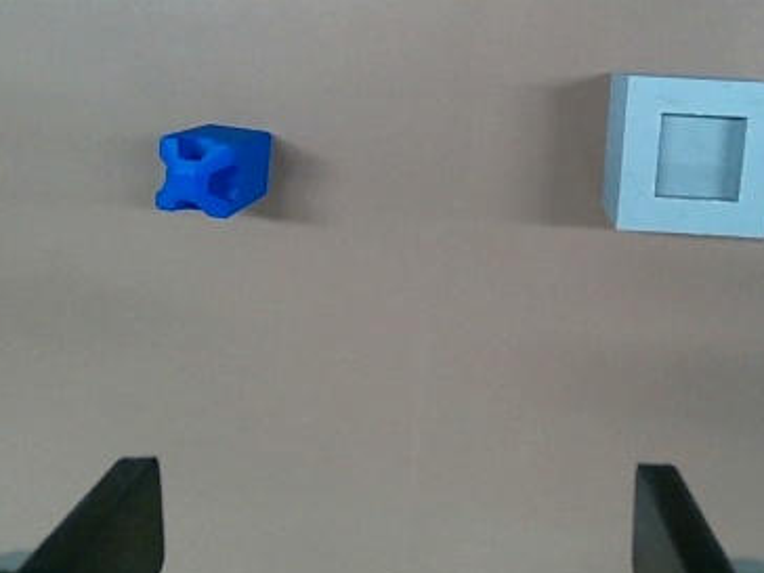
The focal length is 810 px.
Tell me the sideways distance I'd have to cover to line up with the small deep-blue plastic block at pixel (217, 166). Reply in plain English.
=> For the small deep-blue plastic block at pixel (217, 166): 13.6 centimeters to the left.
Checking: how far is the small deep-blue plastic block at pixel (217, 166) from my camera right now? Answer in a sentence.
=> I'd say 47.3 centimeters.
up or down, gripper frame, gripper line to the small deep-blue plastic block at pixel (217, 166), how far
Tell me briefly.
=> Estimate: 2.2 centimeters up.
